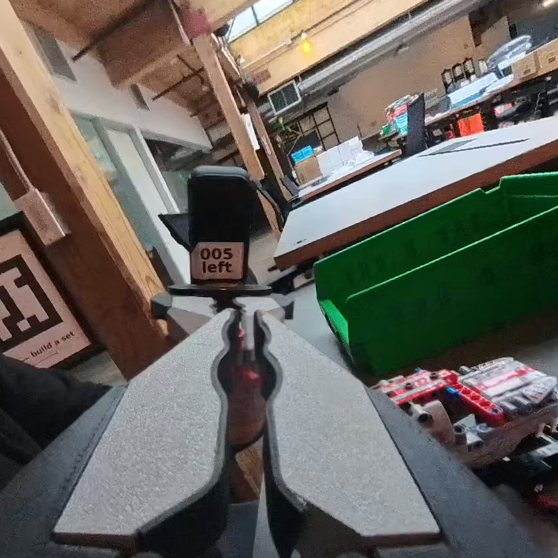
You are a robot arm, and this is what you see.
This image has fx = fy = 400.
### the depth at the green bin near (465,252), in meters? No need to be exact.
approx. 0.40m

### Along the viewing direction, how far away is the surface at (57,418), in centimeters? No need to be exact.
approx. 39cm

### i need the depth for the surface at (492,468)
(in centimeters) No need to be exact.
approx. 23cm

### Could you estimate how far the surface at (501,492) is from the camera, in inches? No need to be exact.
approx. 10in

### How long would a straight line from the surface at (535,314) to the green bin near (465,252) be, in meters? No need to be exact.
approx. 0.11m

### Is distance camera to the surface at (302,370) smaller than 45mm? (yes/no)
no

